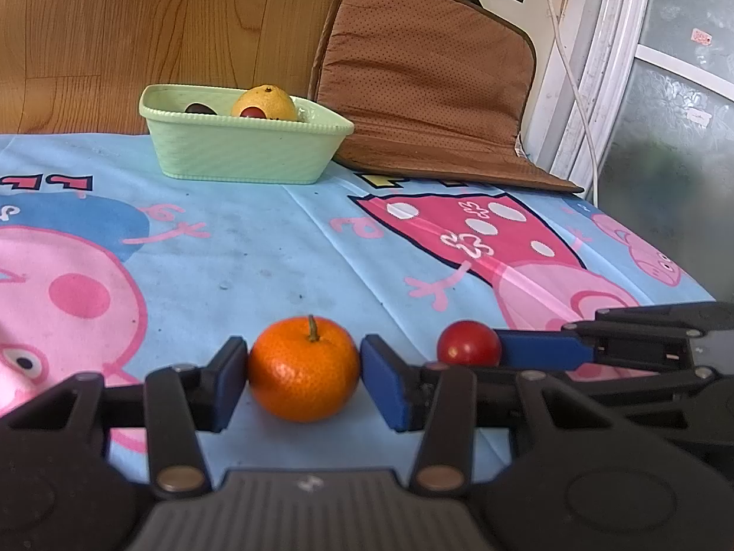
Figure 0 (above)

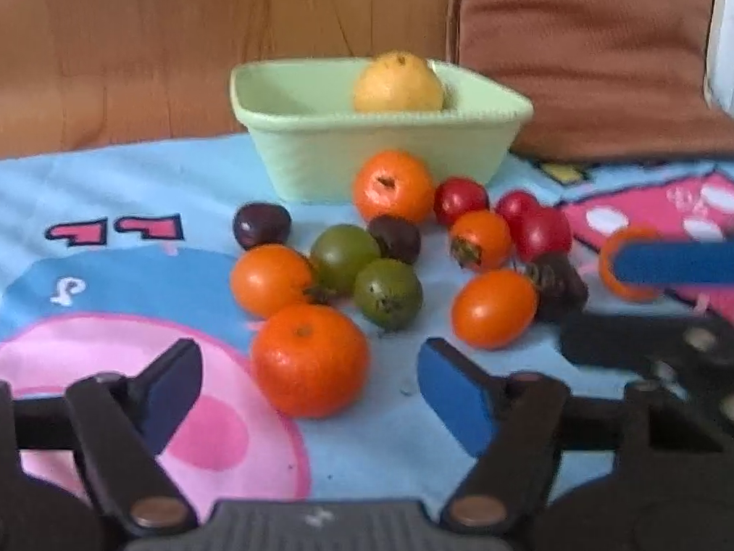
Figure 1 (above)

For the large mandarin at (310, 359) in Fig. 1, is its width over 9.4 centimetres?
no
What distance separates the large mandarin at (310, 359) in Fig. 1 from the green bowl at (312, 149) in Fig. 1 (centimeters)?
13.5 centimetres
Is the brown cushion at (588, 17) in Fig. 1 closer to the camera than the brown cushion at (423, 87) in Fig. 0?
yes
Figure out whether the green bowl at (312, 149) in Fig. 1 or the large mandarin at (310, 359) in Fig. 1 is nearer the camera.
the large mandarin
